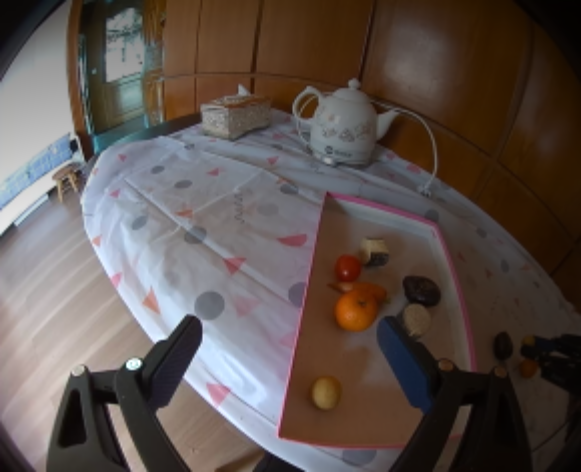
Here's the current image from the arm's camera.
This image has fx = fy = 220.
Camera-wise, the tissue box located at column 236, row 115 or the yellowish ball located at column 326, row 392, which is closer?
The yellowish ball.

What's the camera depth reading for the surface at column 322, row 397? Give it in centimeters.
About 13.8 cm.

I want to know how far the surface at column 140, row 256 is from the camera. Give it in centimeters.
About 23.8 cm.

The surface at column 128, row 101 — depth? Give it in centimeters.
About 245.5 cm.

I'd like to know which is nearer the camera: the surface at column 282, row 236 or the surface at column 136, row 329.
The surface at column 282, row 236.

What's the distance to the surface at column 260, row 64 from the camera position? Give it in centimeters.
About 54.2 cm.

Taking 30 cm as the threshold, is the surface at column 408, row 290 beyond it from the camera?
No.

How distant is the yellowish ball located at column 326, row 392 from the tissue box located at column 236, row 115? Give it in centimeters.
About 57.0 cm.

